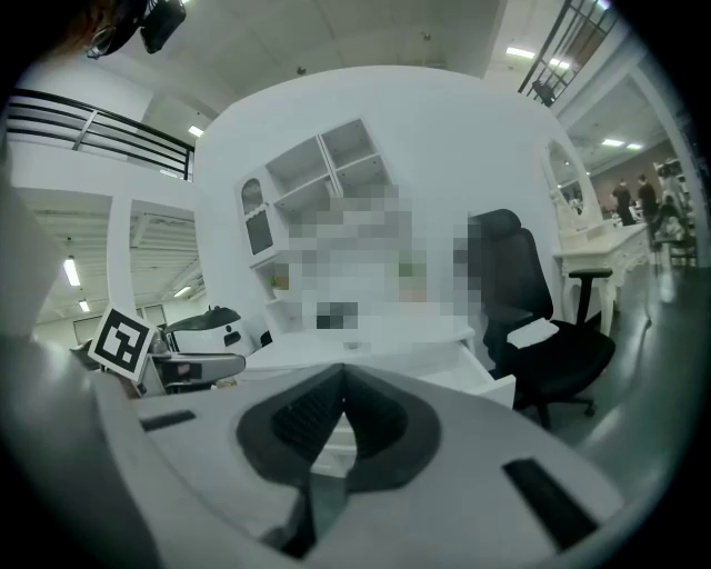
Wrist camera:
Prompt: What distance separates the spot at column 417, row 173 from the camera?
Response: Approximately 35.5 in.

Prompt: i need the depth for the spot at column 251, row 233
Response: Its depth is about 37.8 in.

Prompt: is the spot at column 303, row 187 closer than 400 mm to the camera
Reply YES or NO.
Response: NO.

